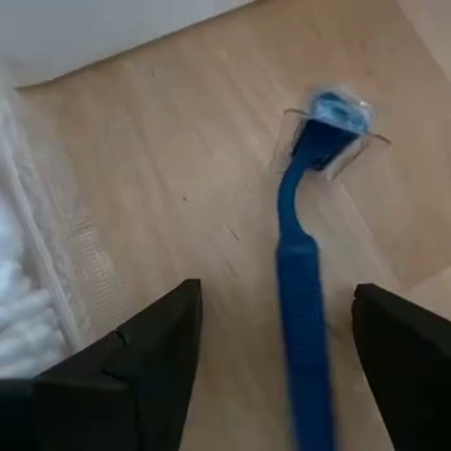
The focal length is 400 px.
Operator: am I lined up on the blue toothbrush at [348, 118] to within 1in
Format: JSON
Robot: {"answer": false}
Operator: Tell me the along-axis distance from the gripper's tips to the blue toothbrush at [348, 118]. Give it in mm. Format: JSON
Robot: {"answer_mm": 18}
